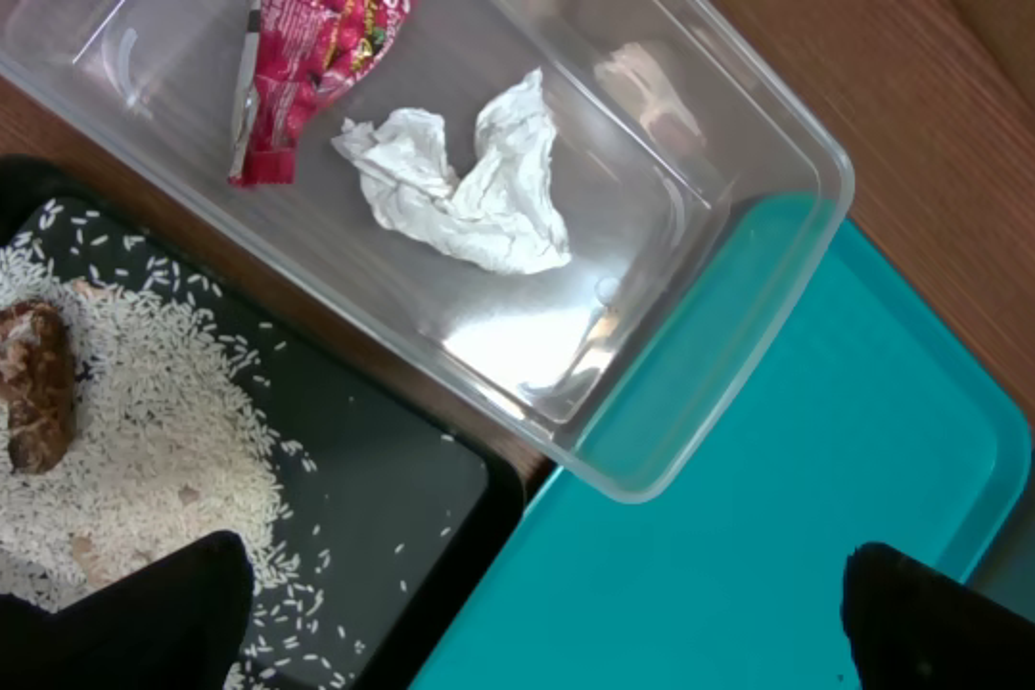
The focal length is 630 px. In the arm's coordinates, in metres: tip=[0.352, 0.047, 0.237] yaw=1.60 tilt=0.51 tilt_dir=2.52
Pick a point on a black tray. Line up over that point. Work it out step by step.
Black tray: pixel (405, 482)
Where the gripper would land: (401, 385)
Error right in the image ≈ 0.002 m
Error up in the image ≈ -0.051 m
Image right, in the arm's axes = (cos(yaw), sin(yaw)) = (cos(1.60), sin(1.60)) = (-0.029, 1.000)
Image up, in the arm's axes = (-sin(yaw), cos(yaw)) = (-1.000, -0.029)
Move = error right * image right + error up * image up = 0.002 * (-0.029, 1.000) + (-0.051) * (-1.000, -0.029) = (0.051, 0.003) m
New position = tip + move = (0.352, 0.047) + (0.051, 0.003) = (0.403, 0.050) m
Length of the move = sqrt(0.051^2 + 0.003^2) = 0.051 m
Lined up before moving (within 0.02 m)? 0.051 >= 0.02, so no
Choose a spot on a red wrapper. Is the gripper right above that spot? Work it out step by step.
Red wrapper: pixel (324, 37)
Where the gripper would land: (401, 385)
Error right in the image ≈ -0.035 m
Error up in the image ≈ 0.161 m
Image right, in the arm's axes = (cos(yaw), sin(yaw)) = (cos(1.60), sin(1.60)) = (-0.029, 1.000)
Image up, in the arm's axes = (-sin(yaw), cos(yaw)) = (-1.000, -0.029)
Move = error right * image right + error up * image up = -0.035 * (-0.029, 1.000) + 0.161 * (-1.000, -0.029) = (-0.160, -0.040) m
New position = tip + move = (0.352, 0.047) + (-0.160, -0.040) = (0.192, 0.007) m
Length of the move = sqrt((-0.160)^2 + (-0.040)^2) = 0.165 m
Lined up (within 0.02 m)? 0.165 >= 0.02, so no
